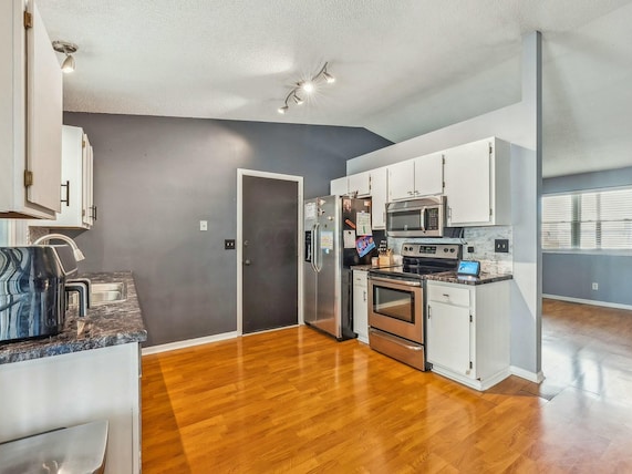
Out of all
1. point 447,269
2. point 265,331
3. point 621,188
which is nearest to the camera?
point 447,269

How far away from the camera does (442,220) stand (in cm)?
301

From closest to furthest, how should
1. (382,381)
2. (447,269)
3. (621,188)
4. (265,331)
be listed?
(382,381)
(447,269)
(265,331)
(621,188)

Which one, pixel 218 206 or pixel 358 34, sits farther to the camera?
pixel 218 206

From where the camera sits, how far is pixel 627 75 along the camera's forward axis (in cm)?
280

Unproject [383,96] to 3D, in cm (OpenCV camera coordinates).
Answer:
(76, -156, 357)

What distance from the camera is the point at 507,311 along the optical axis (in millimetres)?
2772

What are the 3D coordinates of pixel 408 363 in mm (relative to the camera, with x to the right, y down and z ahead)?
(856, 1162, 2928)

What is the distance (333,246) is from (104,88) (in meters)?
2.62

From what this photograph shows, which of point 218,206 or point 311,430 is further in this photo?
point 218,206

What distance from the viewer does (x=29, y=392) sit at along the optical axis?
1.04m

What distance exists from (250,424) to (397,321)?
158 cm

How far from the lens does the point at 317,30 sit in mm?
2262

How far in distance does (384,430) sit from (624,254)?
538cm

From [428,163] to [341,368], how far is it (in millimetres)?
2148

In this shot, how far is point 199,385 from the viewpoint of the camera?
2685 millimetres

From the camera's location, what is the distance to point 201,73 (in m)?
2.71

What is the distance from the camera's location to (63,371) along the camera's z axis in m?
1.08

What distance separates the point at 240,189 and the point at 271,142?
2.54 feet

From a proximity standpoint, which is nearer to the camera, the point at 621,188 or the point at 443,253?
the point at 443,253

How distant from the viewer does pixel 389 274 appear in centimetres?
315

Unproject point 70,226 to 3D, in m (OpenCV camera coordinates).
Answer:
(-1.79, -0.08, 2.40)

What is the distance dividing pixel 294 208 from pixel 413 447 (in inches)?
122
